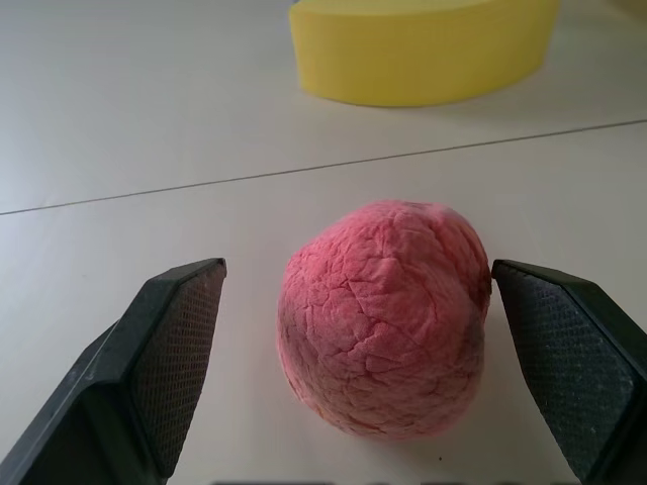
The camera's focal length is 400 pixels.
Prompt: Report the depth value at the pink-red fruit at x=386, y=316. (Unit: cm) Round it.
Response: 8 cm

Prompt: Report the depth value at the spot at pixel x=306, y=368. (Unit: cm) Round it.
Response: 9 cm

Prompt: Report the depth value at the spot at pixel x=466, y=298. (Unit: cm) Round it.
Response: 9 cm

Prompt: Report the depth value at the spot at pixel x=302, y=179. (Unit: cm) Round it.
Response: 20 cm

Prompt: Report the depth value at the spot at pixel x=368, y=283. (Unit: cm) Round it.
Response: 8 cm

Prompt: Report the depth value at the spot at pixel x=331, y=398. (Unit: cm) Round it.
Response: 9 cm

